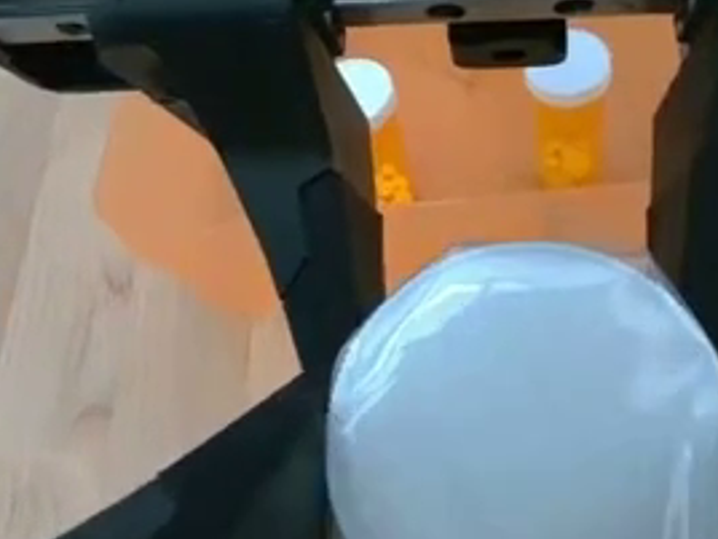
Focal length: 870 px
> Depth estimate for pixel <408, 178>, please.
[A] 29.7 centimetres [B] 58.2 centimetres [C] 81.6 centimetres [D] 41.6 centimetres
[A]
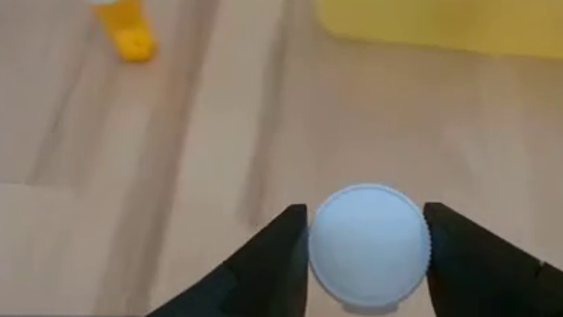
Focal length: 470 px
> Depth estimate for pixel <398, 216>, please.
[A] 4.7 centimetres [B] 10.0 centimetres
[B]
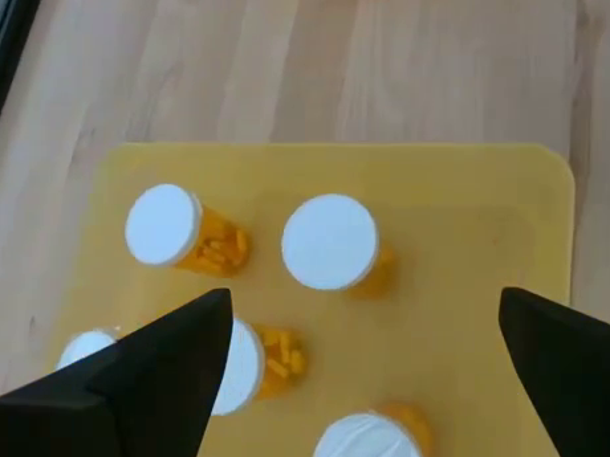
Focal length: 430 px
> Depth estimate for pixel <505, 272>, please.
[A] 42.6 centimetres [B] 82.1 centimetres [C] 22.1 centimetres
[C]
